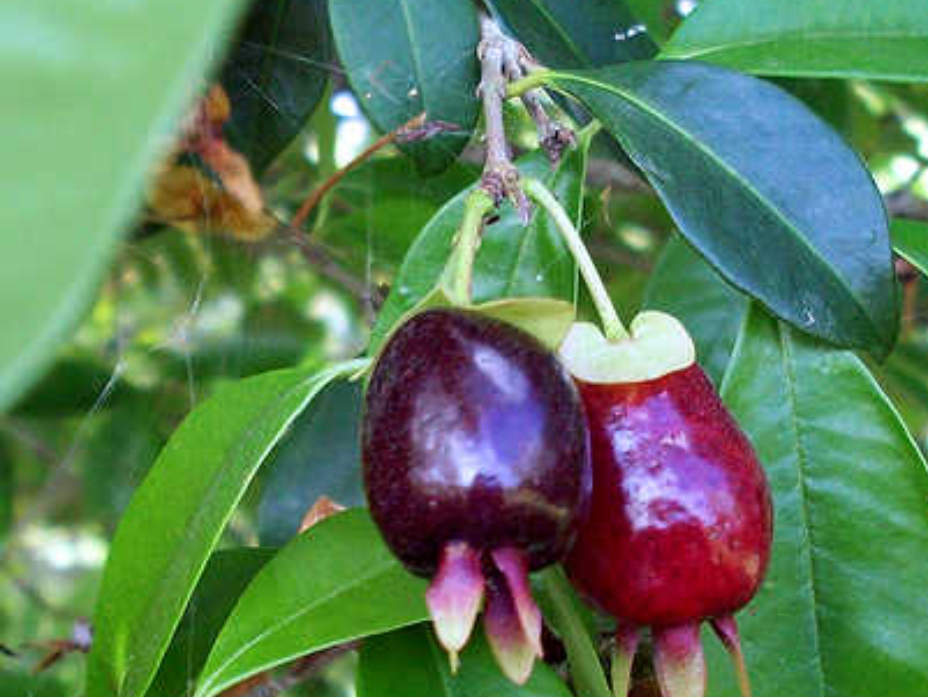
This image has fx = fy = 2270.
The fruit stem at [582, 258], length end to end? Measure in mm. 18 mm
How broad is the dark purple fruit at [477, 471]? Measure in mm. 19 mm
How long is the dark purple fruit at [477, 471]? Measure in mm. 32 mm
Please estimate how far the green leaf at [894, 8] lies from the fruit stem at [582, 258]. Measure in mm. 74 mm
